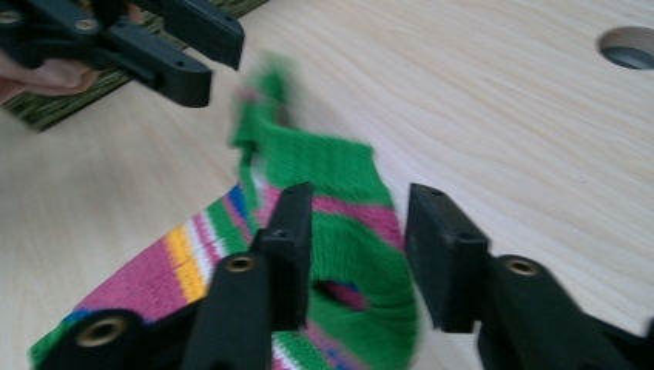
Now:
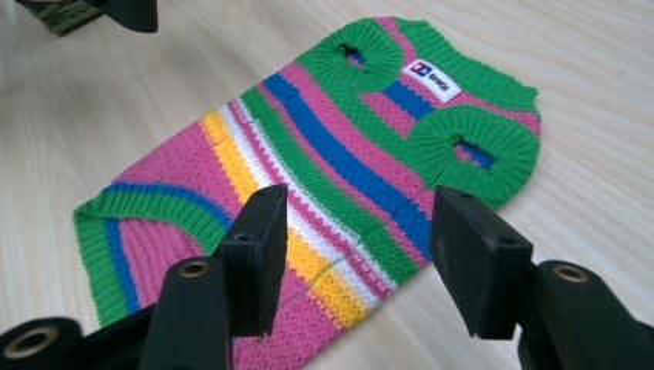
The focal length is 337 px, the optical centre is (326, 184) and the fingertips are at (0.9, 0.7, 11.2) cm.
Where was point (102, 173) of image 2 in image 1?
[69, 289]
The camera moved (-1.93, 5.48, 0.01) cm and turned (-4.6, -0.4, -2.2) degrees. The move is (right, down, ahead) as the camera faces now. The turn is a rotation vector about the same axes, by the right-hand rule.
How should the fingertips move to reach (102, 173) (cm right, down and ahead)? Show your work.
Match in image 1: (69, 289)
Lens distortion: small
With the camera's turn undone = (69, 289) rotated by (4.6, 0.4, 2.2) degrees = (75, 250)
Shift in y = 250 - 173 = 77 px
Pixels from centre = 250 - 184 = 66 px
Depth = (focal length × move down - pixels from centre × move ahead) / shift = (337 × 5.48 - 66 × 0.01) / 77 = (1846.76 - 0.66) / 77 = 1846.1 / 77 = 24.0 cm
Right of the camera = (x - centre x) × depth / focal length = (102 - 326) × 24.0 / 337 = -16.0 cm
Down from the camera = (y - centre y) × depth / focal length = (173 - 184) × 24.0 / 337 = -0.8 cm
From the fingertips = (right, down, depth) - fingertips = (-16.0, -0.8, 24.0) - (0.9, 0.7, 11.2) = (-16.9, -1.5, 12.8) cm
Is that point where the fingertips would close? no
